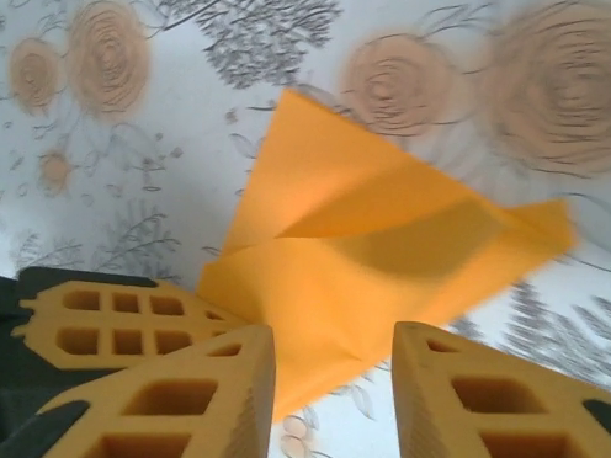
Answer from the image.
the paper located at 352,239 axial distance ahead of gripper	4cm
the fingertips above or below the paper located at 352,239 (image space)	below
